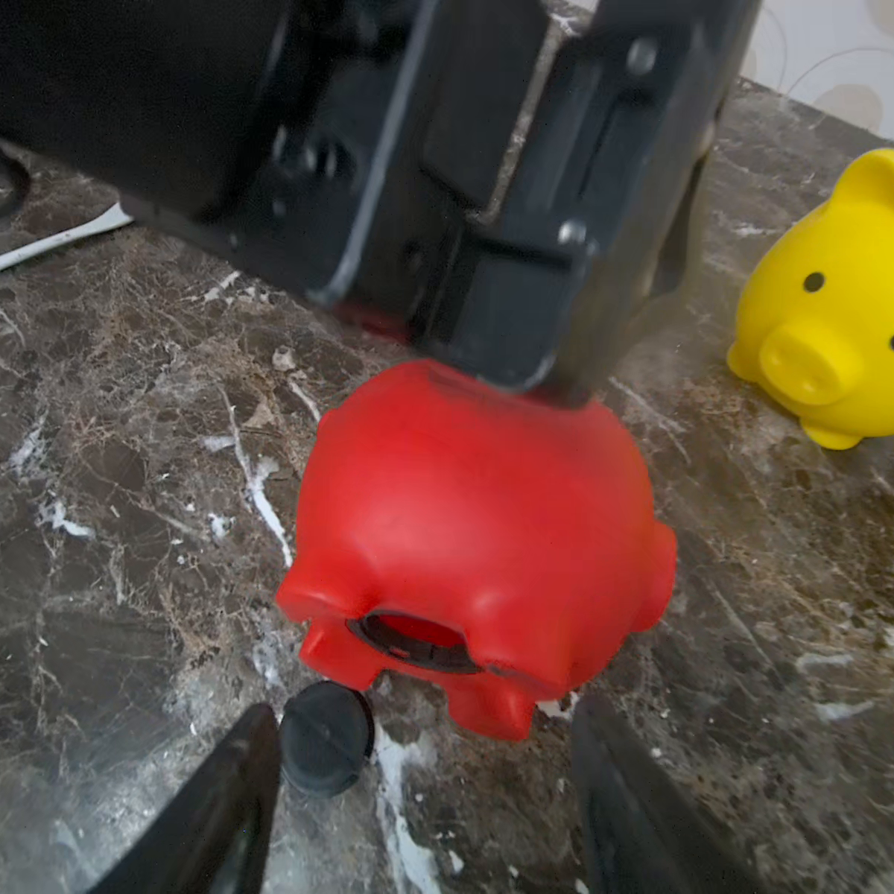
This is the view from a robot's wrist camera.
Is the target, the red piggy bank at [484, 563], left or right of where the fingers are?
right
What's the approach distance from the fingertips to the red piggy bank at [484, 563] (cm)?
2.7
